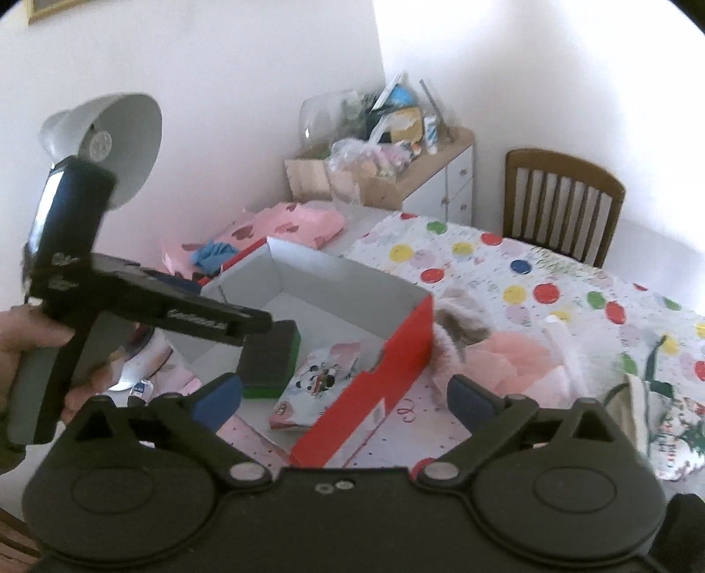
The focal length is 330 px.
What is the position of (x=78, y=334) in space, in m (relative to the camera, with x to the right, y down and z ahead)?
(-0.151, 0.019, 0.138)

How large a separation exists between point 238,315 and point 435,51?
1178 mm

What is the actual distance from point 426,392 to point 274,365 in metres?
0.179

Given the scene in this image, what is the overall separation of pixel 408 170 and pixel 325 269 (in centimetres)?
51.2

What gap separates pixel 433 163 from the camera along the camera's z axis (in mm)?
836

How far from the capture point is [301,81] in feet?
2.497

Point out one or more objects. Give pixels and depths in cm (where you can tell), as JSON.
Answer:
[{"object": "lamp", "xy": [110, 137], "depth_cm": 25.9}, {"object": "printed pouch", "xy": [665, 423]}, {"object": "chair", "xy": [564, 203], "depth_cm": 91.9}, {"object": "cluttered cabinet", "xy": [387, 167], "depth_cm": 73.3}, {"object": "green underside", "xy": [268, 356], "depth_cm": 39.1}, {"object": "pink mesh pouf", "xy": [520, 356]}]

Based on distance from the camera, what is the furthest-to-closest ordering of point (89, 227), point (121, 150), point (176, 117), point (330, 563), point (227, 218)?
point (227, 218), point (176, 117), point (121, 150), point (89, 227), point (330, 563)

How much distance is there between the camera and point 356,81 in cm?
92.9

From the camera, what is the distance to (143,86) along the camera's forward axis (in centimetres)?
45.3

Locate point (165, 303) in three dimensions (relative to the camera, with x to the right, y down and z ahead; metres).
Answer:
(-0.093, 0.002, 0.151)

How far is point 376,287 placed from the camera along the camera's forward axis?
0.376 metres

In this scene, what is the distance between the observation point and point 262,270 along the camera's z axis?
1.583 feet

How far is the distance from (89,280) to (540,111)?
119.1cm

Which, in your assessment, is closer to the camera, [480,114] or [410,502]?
[410,502]

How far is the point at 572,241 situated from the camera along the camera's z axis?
37.27 inches

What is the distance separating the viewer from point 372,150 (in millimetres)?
723

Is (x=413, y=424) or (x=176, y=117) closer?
(x=413, y=424)
